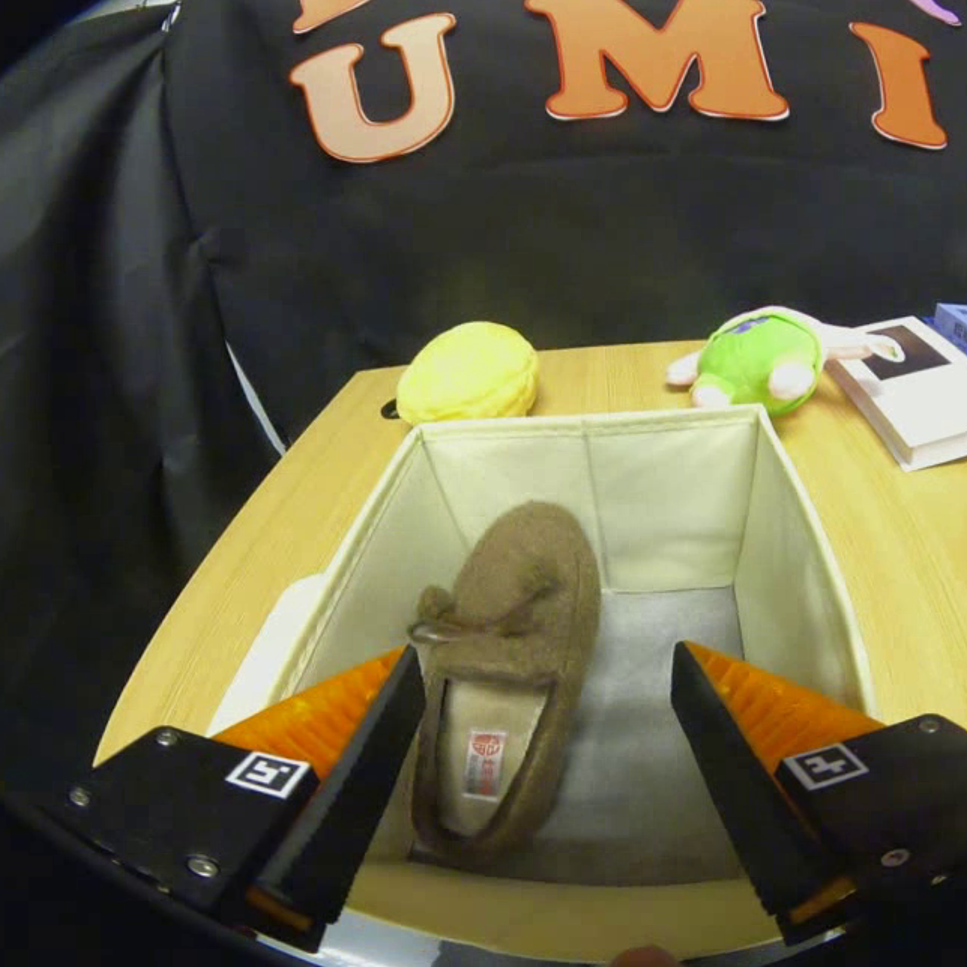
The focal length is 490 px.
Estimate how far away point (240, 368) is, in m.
0.925
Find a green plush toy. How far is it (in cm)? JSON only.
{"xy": [766, 359], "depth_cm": 43.7}
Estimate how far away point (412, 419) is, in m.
0.538
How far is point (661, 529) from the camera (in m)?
0.298
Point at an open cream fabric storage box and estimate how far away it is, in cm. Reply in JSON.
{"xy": [683, 485], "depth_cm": 27.1}
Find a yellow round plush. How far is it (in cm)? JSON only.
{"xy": [469, 373], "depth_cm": 51.5}
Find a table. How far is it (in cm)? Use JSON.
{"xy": [924, 536], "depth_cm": 33.1}
